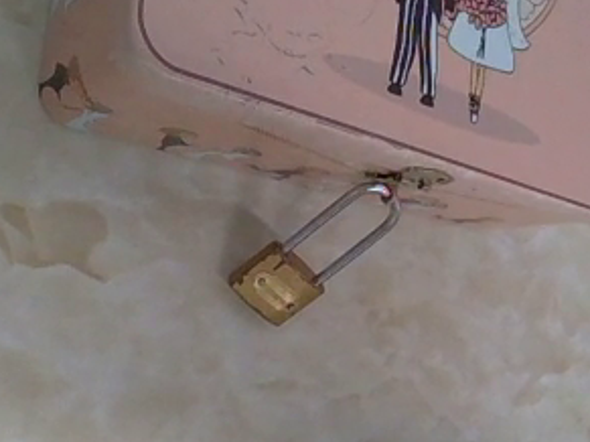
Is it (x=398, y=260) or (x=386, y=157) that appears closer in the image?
(x=386, y=157)

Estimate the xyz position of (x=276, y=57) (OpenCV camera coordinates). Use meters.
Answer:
(-0.006, -0.048, 0.242)

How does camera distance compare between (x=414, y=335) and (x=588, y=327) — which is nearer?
(x=414, y=335)

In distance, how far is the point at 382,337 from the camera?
372 millimetres

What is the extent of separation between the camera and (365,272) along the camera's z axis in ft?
1.213

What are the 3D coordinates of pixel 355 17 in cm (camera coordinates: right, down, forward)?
(1.9, -6.5, 26.2)

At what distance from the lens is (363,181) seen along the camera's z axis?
0.314 m

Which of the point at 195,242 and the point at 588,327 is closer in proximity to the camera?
the point at 195,242

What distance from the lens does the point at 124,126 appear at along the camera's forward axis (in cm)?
28.0

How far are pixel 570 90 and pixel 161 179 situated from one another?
0.167 m

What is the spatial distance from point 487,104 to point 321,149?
6.7 cm

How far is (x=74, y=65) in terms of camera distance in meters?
0.258

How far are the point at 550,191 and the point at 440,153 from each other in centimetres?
6.1

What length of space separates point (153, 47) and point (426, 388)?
0.236 meters

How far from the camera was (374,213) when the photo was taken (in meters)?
0.374

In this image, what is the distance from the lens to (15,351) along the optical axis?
273 mm

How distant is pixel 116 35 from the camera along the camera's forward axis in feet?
0.728
